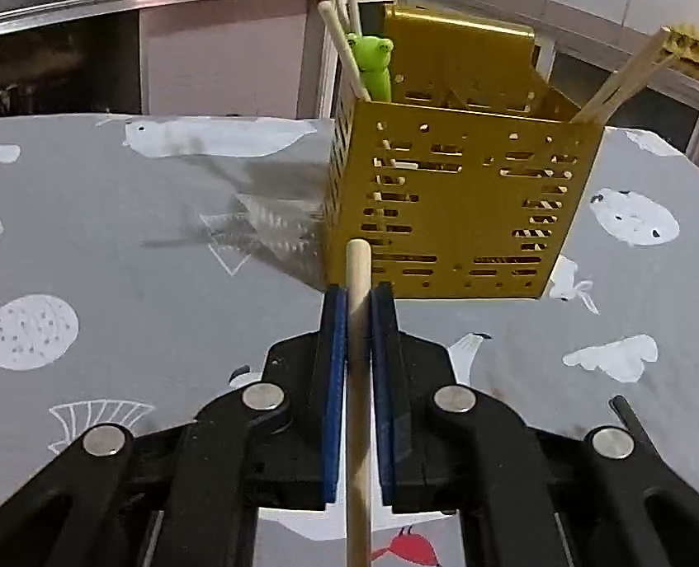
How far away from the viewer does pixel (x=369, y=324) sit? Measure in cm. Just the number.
11.9
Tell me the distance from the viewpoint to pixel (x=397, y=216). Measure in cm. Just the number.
28.4
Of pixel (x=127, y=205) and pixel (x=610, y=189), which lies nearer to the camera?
pixel (x=127, y=205)
